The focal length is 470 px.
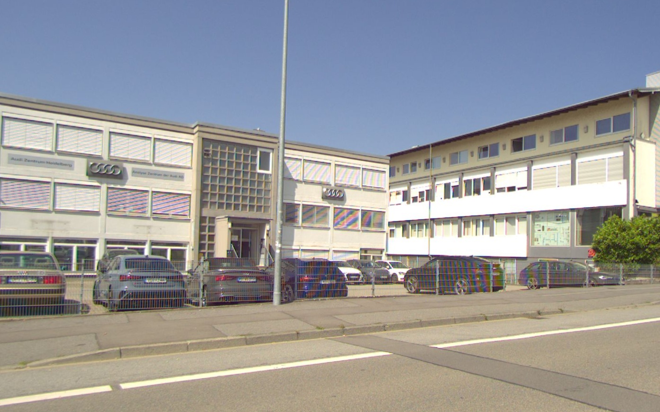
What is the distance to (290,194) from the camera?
32.2 metres

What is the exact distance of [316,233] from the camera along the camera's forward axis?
33098mm

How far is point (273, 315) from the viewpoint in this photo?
968 centimetres

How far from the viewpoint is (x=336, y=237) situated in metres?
34.0

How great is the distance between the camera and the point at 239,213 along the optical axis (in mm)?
29234

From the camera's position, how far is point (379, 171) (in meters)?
36.5

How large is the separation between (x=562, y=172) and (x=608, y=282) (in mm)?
16159

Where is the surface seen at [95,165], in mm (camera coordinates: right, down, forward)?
(-13011, -2113, 25767)

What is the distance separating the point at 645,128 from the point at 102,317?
35.5 m

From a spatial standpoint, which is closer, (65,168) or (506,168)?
(65,168)

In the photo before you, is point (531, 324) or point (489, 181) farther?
point (489, 181)

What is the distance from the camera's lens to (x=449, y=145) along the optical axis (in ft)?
149

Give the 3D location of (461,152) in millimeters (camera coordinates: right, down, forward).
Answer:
(12305, -4788, 44311)

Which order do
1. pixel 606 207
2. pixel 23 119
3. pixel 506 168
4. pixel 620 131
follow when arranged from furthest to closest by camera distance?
1. pixel 506 168
2. pixel 606 207
3. pixel 620 131
4. pixel 23 119

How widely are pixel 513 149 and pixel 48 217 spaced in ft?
111

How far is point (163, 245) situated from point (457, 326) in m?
21.7

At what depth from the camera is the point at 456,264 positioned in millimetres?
15106

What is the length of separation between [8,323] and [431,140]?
40700 millimetres

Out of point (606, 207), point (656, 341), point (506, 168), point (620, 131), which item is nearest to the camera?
point (656, 341)

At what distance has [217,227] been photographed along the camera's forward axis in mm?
27614

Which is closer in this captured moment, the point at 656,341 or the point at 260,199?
the point at 656,341

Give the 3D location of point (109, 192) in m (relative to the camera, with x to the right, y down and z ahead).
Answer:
(-14.65, -0.84, 30.82)

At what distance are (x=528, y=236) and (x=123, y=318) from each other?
3277cm
